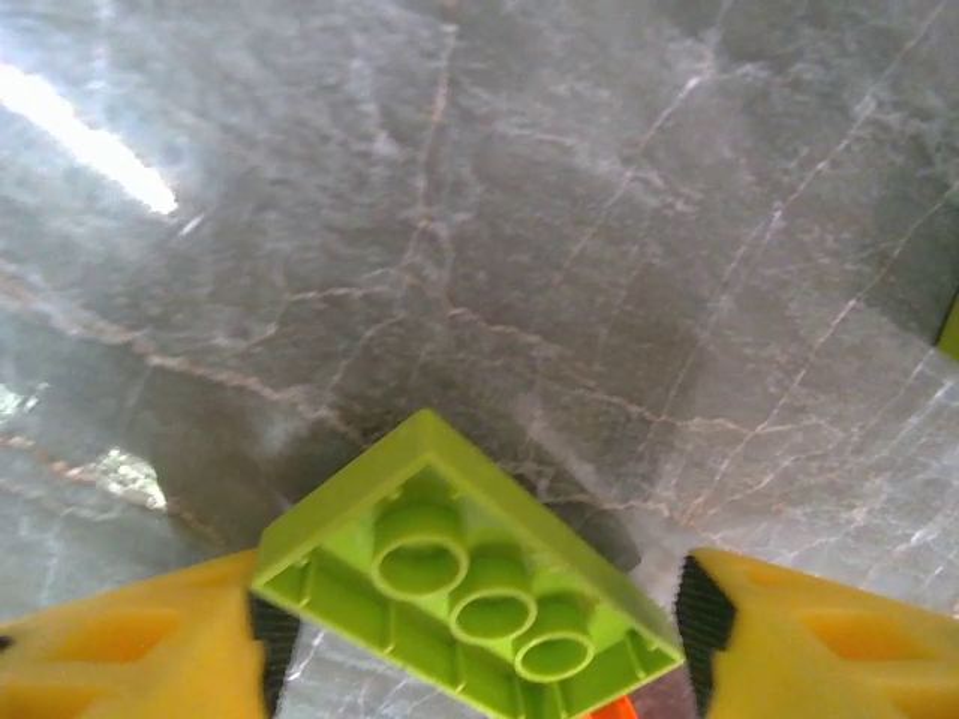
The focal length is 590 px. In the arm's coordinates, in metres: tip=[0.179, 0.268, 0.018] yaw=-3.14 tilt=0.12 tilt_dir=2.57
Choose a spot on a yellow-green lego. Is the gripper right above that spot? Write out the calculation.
Yellow-green lego: pixel (456, 586)
Where the gripper would land: (487, 574)
Error right in the picture ≈ -0.005 m
Error up in the picture ≈ 0.008 m, ignoring height (the point only appears below the landing spot because of the viewpoint)
Picture right, in the arm's axes = (cos(yaw), sin(yaw)) = (cos(-3.14), sin(-3.14)) = (-1.000, -0.002)
Picture up, in the arm's axes = (-sin(yaw), cos(yaw)) = (0.002, -1.000)
Move = error right × picture right + error up × picture up = -0.005 × (-1.000, -0.002) + 0.008 × (0.002, -1.000) = (0.005, -0.008) m
New position = tip + move = (0.179, 0.268) + (0.005, -0.008) = (0.184, 0.260) m
Length of the move = √(0.005² + (-0.008)²) = 0.009 m
Lined up (within 0.02 m)? 0.009 < 0.02, so yes
